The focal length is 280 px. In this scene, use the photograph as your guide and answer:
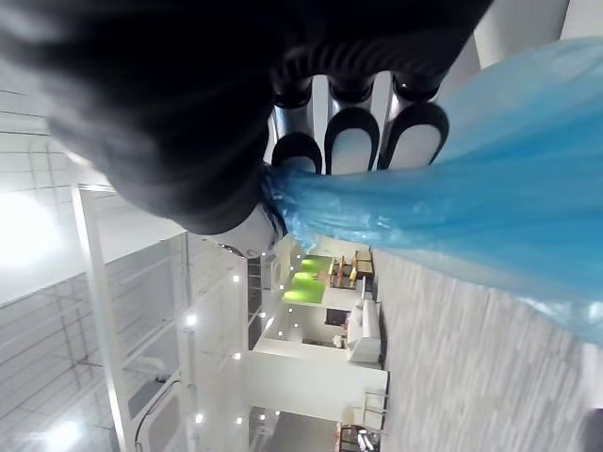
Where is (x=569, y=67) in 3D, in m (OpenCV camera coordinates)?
(0.090, -0.055, 0.090)

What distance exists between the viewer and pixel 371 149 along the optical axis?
9.6 centimetres

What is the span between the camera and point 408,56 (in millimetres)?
64

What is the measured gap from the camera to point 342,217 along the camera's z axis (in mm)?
91

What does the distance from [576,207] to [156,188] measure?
108 millimetres

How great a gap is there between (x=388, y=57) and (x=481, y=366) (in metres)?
1.843

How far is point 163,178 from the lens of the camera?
0.061 metres

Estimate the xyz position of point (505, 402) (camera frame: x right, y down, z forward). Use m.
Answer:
(0.948, 0.744, 1.252)

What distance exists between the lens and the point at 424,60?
0.066 meters

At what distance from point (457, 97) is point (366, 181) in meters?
0.052

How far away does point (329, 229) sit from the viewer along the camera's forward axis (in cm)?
9.6

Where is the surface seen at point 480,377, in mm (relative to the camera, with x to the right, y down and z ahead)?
(976, 733, 1466)

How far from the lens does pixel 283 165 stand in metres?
0.095

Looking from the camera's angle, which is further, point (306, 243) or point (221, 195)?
point (306, 243)

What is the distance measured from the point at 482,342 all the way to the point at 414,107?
5.917ft

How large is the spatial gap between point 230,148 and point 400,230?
2.20 inches

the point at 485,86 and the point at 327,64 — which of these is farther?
the point at 485,86

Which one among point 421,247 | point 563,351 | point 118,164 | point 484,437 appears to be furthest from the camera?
point 484,437

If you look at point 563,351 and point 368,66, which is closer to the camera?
point 368,66

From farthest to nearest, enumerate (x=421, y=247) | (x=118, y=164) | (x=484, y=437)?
(x=484, y=437)
(x=421, y=247)
(x=118, y=164)

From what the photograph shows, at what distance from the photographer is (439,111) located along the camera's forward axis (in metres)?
0.085

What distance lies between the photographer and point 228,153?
6.2 centimetres

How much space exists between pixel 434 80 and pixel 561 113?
0.042 meters
